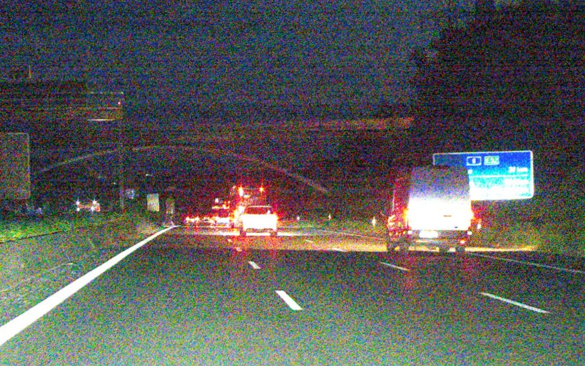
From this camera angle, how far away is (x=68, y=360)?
714 inches

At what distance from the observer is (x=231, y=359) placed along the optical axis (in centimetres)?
1848

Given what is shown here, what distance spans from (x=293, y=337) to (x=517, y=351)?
2.76m

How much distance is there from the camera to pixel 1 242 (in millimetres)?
32322

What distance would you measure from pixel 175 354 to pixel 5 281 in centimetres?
1238

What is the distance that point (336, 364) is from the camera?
18062 mm

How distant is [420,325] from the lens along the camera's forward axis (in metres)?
24.0

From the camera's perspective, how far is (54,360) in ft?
59.3

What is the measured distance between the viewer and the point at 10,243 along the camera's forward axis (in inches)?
1295

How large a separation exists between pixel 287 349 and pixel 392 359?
4.69ft

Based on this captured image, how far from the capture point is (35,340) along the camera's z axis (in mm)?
20668

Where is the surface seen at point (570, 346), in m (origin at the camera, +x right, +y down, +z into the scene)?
(3.00, 1.75, 20.60)

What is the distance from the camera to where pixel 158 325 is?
2337 centimetres

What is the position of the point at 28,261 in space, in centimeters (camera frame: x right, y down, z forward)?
(-498, 147, 3564)

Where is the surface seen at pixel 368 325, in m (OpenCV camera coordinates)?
(0.95, 1.77, 23.88)
